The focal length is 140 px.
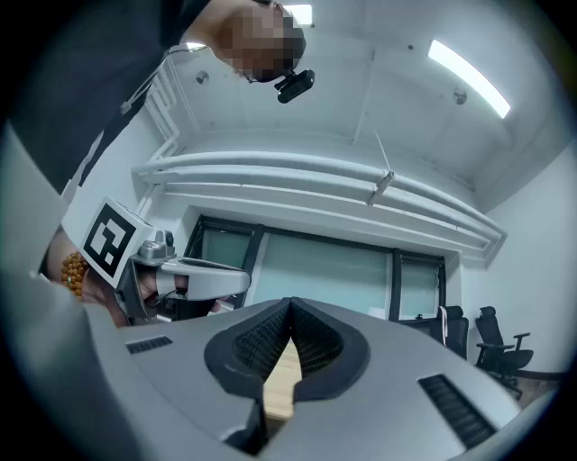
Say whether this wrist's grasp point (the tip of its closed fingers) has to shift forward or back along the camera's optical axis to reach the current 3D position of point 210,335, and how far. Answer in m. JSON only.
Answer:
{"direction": "back", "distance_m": 0.050}

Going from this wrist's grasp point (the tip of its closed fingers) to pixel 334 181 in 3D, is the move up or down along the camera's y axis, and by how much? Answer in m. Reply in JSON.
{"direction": "up", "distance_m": 0.458}

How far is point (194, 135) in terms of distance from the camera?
1.897 meters

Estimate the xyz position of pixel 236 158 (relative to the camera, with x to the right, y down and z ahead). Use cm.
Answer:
(-42.1, -58.3, 96.2)

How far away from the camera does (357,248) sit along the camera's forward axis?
150.2cm

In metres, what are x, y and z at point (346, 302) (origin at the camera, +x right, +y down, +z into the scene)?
(0.606, 0.756, 1.304)

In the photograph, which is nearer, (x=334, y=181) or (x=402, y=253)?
(x=334, y=181)

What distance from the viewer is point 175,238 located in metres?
1.333

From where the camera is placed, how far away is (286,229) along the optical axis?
1.555 m

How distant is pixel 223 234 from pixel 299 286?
1202mm

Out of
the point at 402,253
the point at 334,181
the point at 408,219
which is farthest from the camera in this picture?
the point at 402,253

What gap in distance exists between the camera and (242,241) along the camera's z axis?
5.519ft

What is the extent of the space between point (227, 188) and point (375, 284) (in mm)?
1966

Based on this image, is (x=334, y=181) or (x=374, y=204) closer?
(x=334, y=181)

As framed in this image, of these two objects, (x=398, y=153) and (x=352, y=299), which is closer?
(x=352, y=299)

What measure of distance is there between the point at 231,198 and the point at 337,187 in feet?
3.751

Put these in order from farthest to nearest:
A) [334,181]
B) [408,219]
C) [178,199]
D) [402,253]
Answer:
[178,199] → [402,253] → [408,219] → [334,181]

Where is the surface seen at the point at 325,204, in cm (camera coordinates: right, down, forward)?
(34.4, -26.3, 130.2)

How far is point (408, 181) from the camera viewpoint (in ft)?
2.616

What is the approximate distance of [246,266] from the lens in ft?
4.674

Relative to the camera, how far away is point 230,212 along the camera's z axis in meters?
1.434

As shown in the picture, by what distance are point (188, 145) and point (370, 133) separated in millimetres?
2945

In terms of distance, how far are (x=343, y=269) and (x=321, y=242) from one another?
1.287ft

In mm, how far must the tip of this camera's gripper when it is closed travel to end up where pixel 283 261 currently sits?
1441

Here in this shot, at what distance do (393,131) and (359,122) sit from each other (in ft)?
1.828

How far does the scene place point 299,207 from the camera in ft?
4.508

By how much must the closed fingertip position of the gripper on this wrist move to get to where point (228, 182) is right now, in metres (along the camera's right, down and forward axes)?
(-0.598, -0.540, 1.129)
